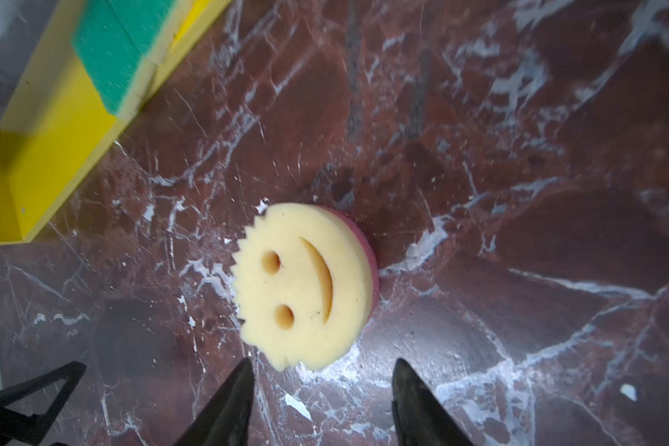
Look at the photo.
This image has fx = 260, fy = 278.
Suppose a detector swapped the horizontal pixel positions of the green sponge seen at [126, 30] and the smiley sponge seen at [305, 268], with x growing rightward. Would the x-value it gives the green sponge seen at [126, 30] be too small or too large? too large
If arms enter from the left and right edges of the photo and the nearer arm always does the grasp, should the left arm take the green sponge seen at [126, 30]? yes
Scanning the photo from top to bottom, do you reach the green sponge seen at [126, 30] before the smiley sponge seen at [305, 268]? yes
